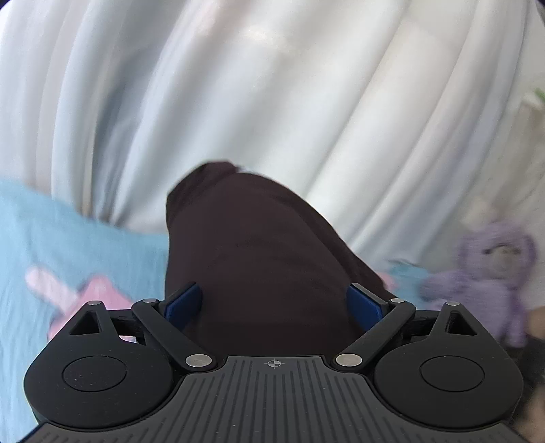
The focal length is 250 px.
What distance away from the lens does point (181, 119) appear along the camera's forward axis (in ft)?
1.14

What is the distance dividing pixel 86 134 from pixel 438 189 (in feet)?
2.52

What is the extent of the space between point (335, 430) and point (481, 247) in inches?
22.20

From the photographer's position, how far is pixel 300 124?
391 mm

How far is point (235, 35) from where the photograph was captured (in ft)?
0.94

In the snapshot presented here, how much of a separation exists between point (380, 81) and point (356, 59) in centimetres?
6.3

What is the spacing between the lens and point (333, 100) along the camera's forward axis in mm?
373

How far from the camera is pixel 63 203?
0.33 meters

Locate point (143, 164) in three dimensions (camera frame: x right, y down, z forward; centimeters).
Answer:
(-21.5, -10.4, 37.3)

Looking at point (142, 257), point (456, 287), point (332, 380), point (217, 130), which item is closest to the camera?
point (332, 380)

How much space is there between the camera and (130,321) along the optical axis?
80mm

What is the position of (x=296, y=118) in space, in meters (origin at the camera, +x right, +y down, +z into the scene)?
(0.036, -0.175, 0.384)

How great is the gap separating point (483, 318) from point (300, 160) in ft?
1.62

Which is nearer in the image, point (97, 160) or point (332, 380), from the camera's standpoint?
point (332, 380)

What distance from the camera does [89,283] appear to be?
0.23 metres

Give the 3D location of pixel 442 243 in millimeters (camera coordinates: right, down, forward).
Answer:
(471, 45, 599)

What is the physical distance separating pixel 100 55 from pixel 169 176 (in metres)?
0.24

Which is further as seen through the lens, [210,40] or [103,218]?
[103,218]

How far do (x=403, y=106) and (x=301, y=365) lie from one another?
0.49 metres

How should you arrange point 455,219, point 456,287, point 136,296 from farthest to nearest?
point 455,219 → point 456,287 → point 136,296

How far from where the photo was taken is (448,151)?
1.620 feet

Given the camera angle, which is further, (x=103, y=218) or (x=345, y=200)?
(x=345, y=200)

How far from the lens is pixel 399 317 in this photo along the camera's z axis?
0.08 m
